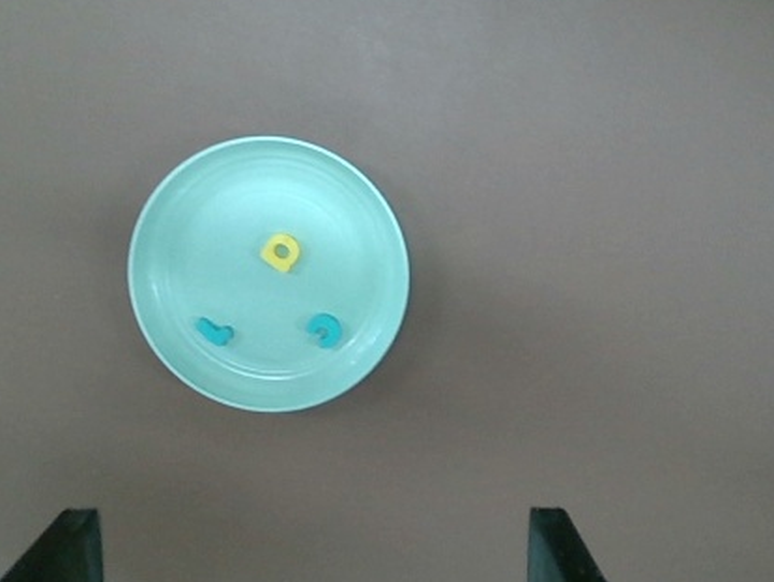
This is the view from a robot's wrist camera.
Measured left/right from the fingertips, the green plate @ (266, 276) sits 61 millimeters to the left.
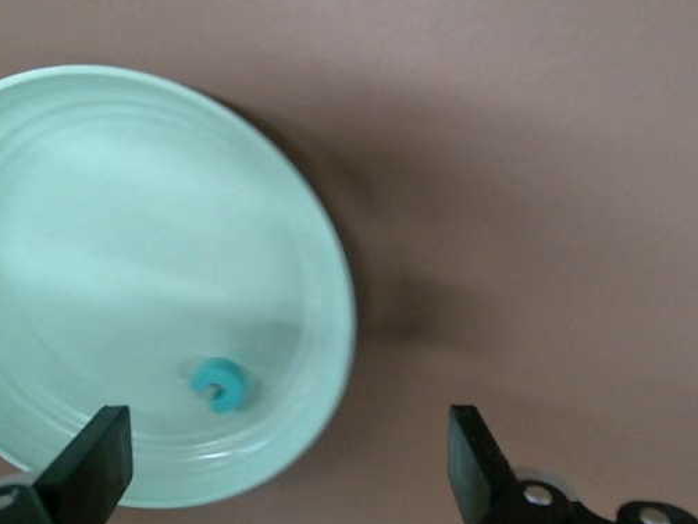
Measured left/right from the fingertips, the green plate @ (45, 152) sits 105 millimeters to the left.
